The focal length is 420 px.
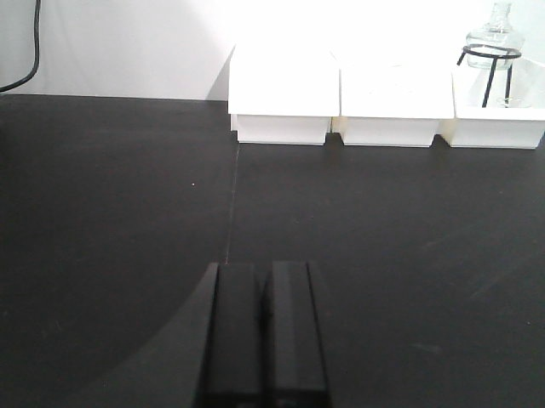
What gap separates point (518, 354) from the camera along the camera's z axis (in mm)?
296

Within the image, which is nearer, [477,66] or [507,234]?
[507,234]

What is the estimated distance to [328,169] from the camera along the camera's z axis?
1.800 ft

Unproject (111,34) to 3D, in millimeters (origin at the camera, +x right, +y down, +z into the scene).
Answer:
(-262, -264, 735)

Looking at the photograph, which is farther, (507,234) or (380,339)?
(507,234)

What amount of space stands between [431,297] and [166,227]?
25.1 cm

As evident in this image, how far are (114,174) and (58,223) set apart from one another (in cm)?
11.2

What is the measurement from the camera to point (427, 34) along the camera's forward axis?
746 millimetres

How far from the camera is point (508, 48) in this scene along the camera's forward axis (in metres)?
0.606

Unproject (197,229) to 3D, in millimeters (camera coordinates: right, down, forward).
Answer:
(-65, 43, 419)

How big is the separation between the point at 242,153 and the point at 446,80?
0.998 ft

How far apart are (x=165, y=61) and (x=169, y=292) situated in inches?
20.95

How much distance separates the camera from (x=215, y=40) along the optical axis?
74.2 centimetres

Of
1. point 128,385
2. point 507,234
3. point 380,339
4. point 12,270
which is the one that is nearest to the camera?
point 128,385

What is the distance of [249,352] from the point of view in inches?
3.20

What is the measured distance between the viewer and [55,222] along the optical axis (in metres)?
0.423

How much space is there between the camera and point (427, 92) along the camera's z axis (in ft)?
1.930

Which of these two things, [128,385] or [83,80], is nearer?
[128,385]

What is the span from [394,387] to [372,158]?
1.184ft

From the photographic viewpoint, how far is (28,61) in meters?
0.755

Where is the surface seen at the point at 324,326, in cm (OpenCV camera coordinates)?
(1.3, 2.9, 8.7)

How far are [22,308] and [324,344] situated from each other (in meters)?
0.315

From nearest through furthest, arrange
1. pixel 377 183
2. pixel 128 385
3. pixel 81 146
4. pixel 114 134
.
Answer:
pixel 128 385
pixel 377 183
pixel 81 146
pixel 114 134
